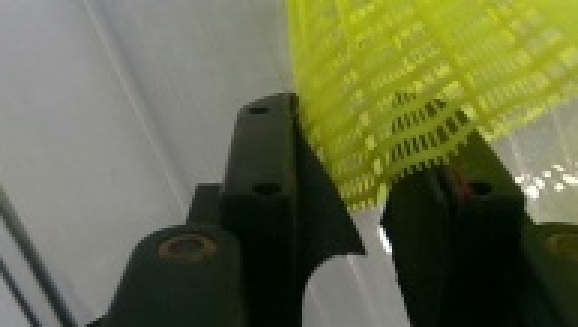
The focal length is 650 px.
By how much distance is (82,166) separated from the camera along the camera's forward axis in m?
0.137

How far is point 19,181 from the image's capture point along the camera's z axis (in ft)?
0.449

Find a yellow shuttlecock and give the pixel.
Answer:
(456, 13)

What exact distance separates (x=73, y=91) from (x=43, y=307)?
48 mm

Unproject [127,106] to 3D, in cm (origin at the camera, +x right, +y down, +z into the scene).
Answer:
(-3.3, -1.2, 13.5)

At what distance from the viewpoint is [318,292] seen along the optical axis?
14.6 centimetres

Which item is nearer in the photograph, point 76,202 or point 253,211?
point 253,211

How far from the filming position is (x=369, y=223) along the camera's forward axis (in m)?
0.143

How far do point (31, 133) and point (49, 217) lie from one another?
0.059 ft

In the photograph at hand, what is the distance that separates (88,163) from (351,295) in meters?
0.064

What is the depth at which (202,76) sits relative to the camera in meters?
0.135

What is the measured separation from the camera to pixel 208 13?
13.2 cm

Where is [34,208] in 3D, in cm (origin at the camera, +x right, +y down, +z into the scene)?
(-5.3, 1.0, 13.8)

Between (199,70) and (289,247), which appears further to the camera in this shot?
(199,70)

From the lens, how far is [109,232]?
14.0 cm

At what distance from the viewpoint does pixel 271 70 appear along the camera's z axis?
135mm

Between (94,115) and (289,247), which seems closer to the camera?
(289,247)
